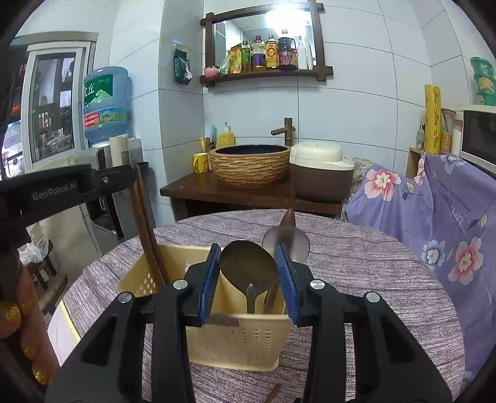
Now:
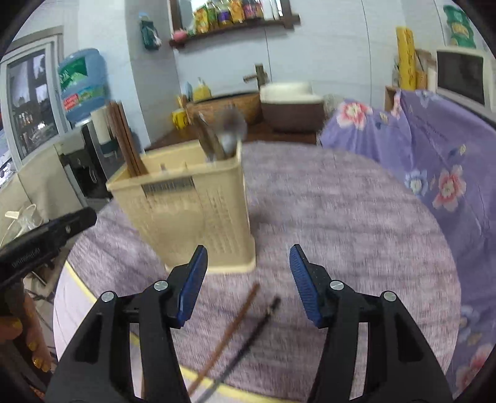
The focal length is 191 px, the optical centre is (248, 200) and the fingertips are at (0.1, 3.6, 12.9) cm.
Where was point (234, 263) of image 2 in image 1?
[256, 364]
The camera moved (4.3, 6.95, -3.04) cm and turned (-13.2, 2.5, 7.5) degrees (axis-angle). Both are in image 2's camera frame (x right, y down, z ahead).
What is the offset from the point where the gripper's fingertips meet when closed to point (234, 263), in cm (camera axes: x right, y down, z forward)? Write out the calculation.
Same point in image 1: (256, 364)
Lens distortion: too large to triangulate
Depth by eye ~ 23.3 cm
Right of the camera ~ -1.8 cm
Down from the camera ~ 8.0 cm
Offset = (right, down, depth) - fingertips = (-1.8, 8.0, 23.3) - (0.1, 3.6, 12.9) = (-1.9, 4.4, 10.4) cm
Is that point where the fingertips would close? no
